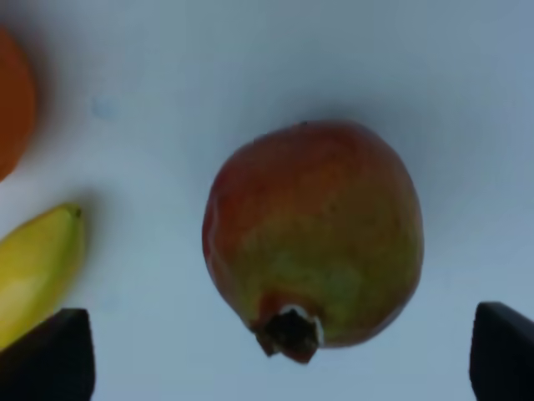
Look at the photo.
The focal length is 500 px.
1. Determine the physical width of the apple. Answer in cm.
7.7 cm
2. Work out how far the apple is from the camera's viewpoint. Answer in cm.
15.2 cm
